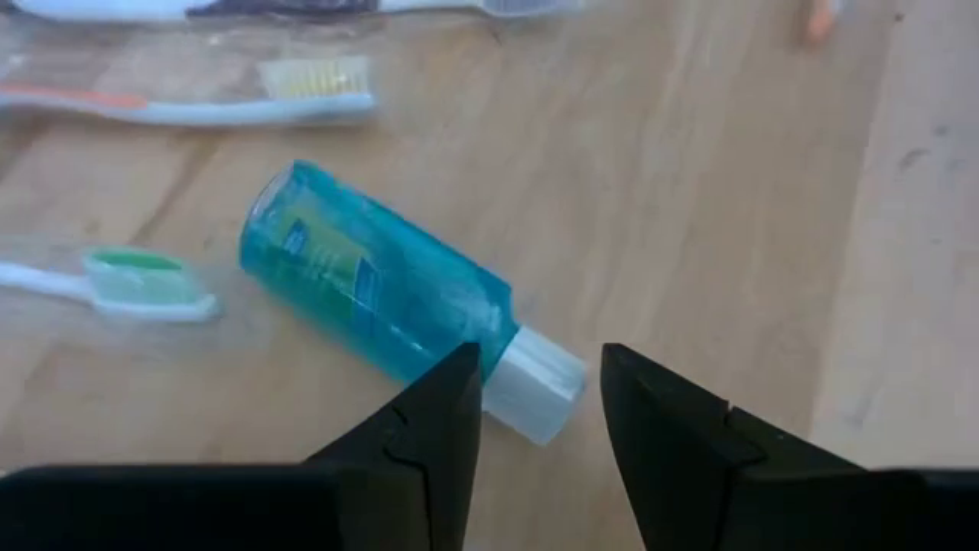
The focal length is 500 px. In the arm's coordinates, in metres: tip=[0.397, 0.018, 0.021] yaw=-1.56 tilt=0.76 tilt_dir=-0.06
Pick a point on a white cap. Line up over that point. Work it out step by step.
White cap: pixel (539, 384)
Where the gripper would land: (536, 367)
Offset right in the picture ≈ 0.001 m
Offset up in the picture ≈ -0.003 m
Picture right, in the arm's axes = (cos(yaw), sin(yaw)) = (cos(-1.56), sin(-1.56)) = (0.011, -1.000)
Picture up, in the arm's axes = (-sin(yaw), cos(yaw)) = (1.000, 0.011)
Move = offset right · picture right + offset up · picture up = 0.001 · (0.011, -1.000) + (-0.003) · (1.000, 0.011) = (-0.003, -0.001) m
Goal = tip + move = (0.397, 0.018) + (-0.003, -0.001) = (0.394, 0.017) m
Length of the move = √((-0.003)² + (-0.001)²) = 0.003 m
Lined up before moving (within 0.02 m)? 0.003 < 0.02, so yes
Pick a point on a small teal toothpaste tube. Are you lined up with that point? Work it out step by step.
Small teal toothpaste tube: pixel (369, 291)
Where the gripper would land: (536, 367)
Offset right in the picture ≈ -0.039 m
Offset up in the picture ≈ 0.018 m
Picture right, in the arm's axes = (cos(yaw), sin(yaw)) = (cos(-1.56), sin(-1.56)) = (0.011, -1.000)
Picture up, in the arm's axes = (-sin(yaw), cos(yaw)) = (1.000, 0.011)
Move = offset right · picture right + offset up · picture up = -0.039 · (0.011, -1.000) + 0.018 · (1.000, 0.011) = (0.018, 0.039) m
Goal = tip + move = (0.397, 0.018) + (0.018, 0.039) = (0.415, 0.057) m
Length of the move = √(0.018² + 0.039²) = 0.043 m
Lined up (within 0.02 m)? 0.043 ≥ 0.02, so no
